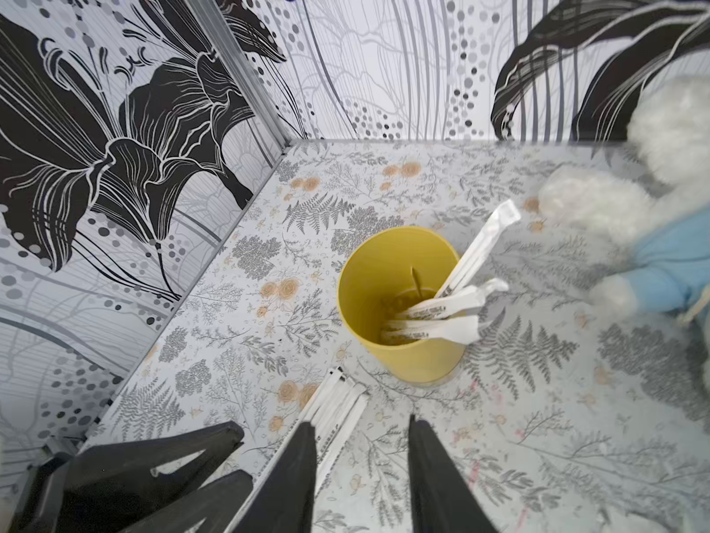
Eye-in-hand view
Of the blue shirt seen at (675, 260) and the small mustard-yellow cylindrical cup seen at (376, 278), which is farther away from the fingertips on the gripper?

blue shirt

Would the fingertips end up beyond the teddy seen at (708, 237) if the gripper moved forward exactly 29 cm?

yes

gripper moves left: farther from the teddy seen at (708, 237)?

yes

